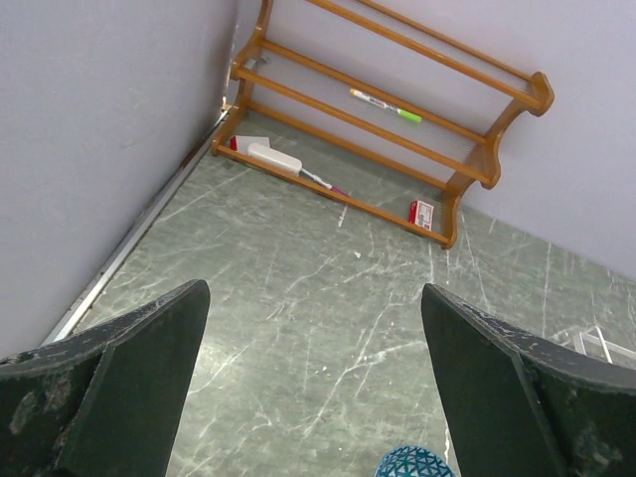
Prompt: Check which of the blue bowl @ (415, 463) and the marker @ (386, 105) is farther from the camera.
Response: marker

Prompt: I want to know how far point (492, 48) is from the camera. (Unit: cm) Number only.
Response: 65.7

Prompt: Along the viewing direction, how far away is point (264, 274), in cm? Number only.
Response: 59.9

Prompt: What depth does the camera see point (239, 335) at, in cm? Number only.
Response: 52.9

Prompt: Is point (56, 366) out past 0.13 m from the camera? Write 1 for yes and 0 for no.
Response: 0

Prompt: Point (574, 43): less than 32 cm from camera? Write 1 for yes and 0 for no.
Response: 0

